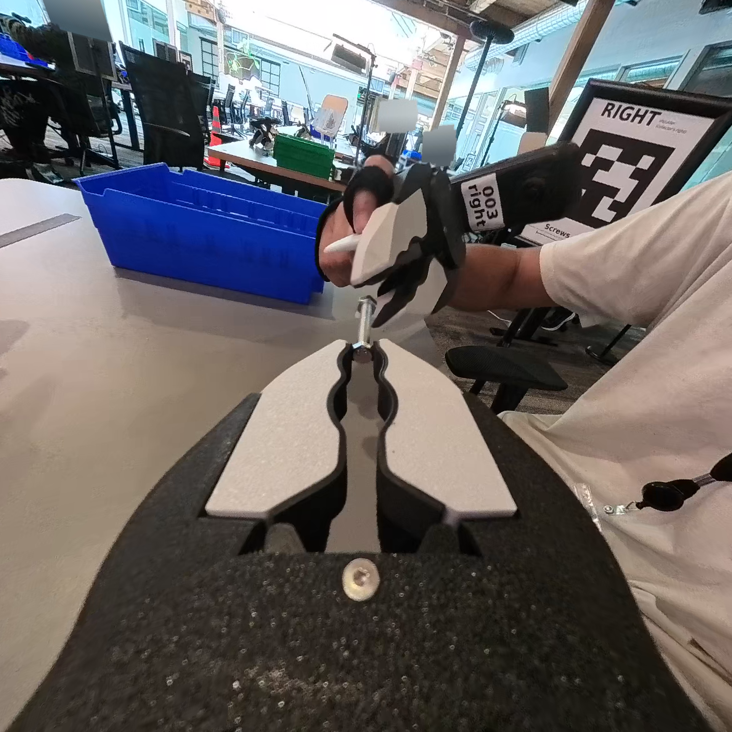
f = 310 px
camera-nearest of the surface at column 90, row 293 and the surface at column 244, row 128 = surface at column 90, row 293
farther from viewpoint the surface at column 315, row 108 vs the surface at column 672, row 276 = surface at column 315, row 108
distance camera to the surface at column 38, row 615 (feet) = 0.5
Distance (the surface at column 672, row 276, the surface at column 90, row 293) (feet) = 2.2
